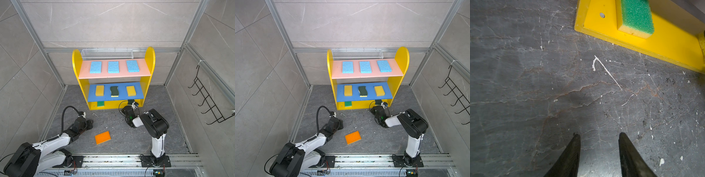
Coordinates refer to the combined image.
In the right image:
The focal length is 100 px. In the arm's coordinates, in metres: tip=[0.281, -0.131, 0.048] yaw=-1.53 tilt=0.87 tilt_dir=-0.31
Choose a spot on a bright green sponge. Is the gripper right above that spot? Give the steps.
Bright green sponge: at (637, 16)
Spot straight below the gripper: (588, 136)
Offset right in the image ~ 0.070 m
Offset up in the image ~ 0.179 m
Image right, in the arm's axes = (cos(yaw), sin(yaw)) = (cos(-1.53), sin(-1.53)) = (0.041, -0.999)
Image up, in the arm's axes = (-sin(yaw), cos(yaw)) = (0.999, 0.041)
Move = offset right * image right + offset up * image up = 0.070 * (0.041, -0.999) + 0.179 * (0.999, 0.041) = (0.182, -0.063) m
New position = tip + move = (0.281, -0.131) + (0.182, -0.063) = (0.463, -0.194) m
Length of the move = sqrt(0.182**2 + (-0.063)**2) = 0.193 m
Lined up (within 0.02 m)? 0.193 >= 0.02, so no
